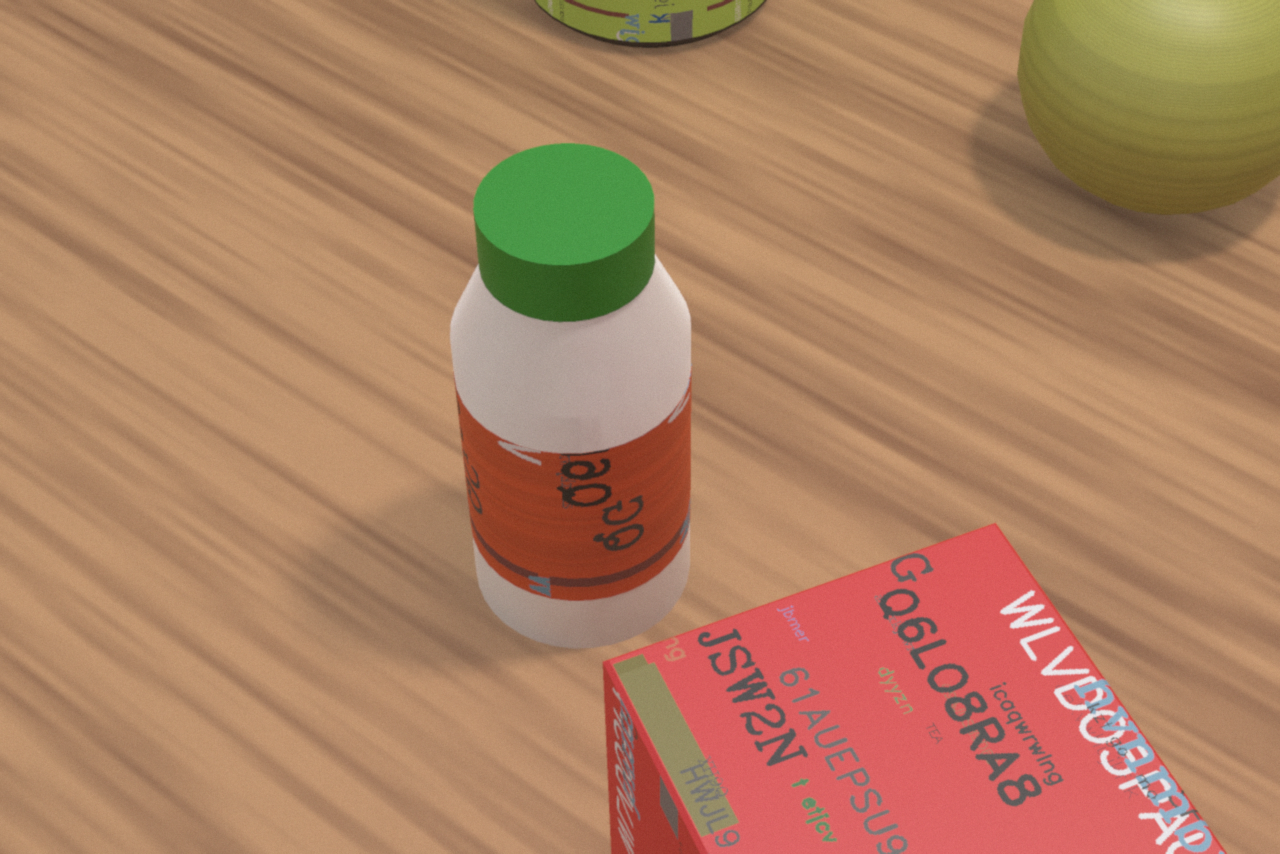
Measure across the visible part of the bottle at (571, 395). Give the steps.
Real span: about 4.1 cm
Endpoints: (456, 397), (690, 393)
Apparent span = sqrt((690 - 456)^2 + (397 - 393)^2) = 234 px
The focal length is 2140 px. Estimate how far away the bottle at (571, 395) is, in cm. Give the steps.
Depth = focal length * real span / apparent span = 2140 * 4.1 / 234 = 37.5 cm
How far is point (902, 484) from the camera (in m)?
0.436
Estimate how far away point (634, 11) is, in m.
0.520
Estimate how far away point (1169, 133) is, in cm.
44.9
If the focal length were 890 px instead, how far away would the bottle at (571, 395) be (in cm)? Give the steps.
Depth = focal length * real span / apparent span = 890 * 4.1 / 234 = 15.6 cm
